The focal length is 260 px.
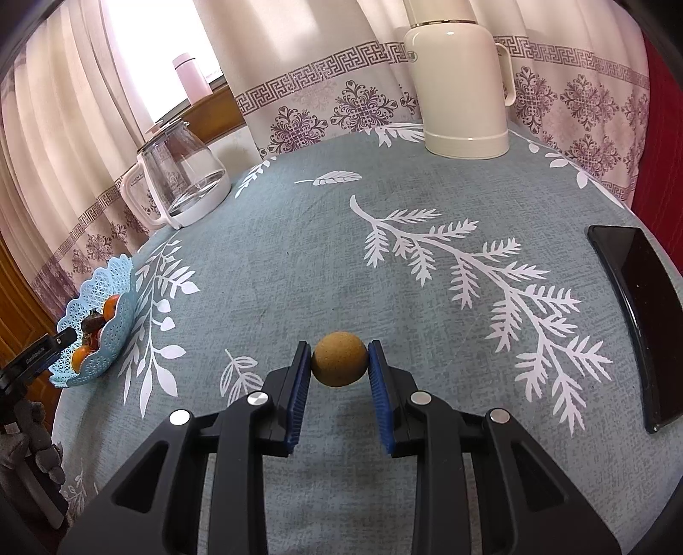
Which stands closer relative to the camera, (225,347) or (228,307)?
(225,347)

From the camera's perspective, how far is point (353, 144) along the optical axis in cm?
40.7

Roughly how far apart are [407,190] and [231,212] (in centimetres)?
25.8

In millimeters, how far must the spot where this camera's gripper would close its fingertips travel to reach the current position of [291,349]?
49

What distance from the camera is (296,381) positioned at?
0.090 metres

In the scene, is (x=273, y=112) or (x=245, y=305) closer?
(x=245, y=305)

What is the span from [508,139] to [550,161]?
97 millimetres

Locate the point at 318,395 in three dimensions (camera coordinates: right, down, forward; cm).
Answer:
(-1.2, 6.4, 13.8)

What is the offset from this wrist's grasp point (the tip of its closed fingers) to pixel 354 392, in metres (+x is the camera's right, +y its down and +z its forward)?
(0.007, 0.023, 0.004)

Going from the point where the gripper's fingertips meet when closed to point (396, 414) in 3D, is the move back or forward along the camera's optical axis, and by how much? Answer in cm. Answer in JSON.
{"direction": "back", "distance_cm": 5.9}

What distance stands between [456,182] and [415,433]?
0.826 feet

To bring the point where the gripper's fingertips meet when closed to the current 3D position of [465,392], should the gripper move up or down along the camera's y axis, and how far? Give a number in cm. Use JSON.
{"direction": "down", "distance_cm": 1.9}

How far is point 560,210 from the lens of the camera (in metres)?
0.168

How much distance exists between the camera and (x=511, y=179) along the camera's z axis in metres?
0.220

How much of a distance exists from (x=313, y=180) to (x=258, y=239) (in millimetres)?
124

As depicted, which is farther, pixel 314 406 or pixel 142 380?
pixel 142 380

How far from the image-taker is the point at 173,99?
1.883ft

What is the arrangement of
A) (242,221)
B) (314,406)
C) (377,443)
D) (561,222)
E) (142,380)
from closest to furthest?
(377,443) < (314,406) < (561,222) < (142,380) < (242,221)

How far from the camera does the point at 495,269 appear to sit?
0.156 m

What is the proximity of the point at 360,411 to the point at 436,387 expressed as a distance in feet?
0.134

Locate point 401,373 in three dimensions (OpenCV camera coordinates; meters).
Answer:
(0.023, 0.035, 0.092)

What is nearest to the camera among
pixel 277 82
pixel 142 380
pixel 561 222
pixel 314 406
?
pixel 314 406

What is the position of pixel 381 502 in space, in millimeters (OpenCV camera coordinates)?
(19, 101, 87)

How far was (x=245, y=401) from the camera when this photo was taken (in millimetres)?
74

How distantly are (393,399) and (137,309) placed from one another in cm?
36.0

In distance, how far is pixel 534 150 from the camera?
9.66 inches

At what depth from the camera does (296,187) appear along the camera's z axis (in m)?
0.345
